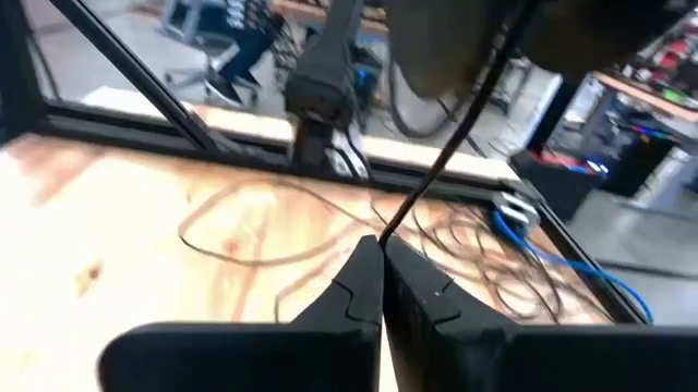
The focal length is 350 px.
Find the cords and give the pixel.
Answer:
(430, 173)

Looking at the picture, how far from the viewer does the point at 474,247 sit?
1.493 ft

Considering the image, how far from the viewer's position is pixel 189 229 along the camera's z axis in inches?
14.62

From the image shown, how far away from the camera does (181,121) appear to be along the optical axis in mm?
449

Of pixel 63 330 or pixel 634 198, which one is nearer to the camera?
pixel 63 330

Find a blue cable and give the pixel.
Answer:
(572,264)

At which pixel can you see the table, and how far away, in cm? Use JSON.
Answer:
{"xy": [98, 218], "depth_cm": 35.5}

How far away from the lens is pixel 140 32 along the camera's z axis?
11.356 ft

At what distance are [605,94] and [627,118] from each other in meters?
0.368

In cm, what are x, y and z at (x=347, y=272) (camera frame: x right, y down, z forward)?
(0.0, 1.7, 7.7)

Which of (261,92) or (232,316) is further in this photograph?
(261,92)

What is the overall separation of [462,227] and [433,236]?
2.38 inches

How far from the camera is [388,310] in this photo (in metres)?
0.093

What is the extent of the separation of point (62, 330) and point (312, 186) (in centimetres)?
30.4

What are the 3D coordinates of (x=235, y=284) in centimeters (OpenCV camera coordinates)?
(-10.5, 8.4, 32.7)

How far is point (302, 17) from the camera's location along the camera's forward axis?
1.886 meters

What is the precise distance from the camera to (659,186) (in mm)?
2762

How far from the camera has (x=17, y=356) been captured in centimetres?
23.8

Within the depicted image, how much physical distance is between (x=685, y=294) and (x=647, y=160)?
1199 millimetres
